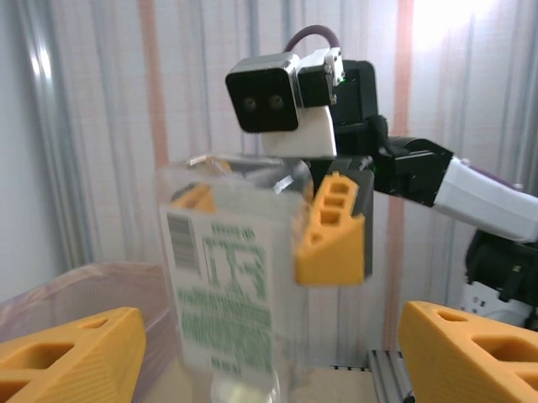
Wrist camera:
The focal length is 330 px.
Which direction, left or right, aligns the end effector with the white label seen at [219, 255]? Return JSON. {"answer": "left"}
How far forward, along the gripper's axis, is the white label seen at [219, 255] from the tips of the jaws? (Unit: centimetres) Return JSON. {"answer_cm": 3.9}
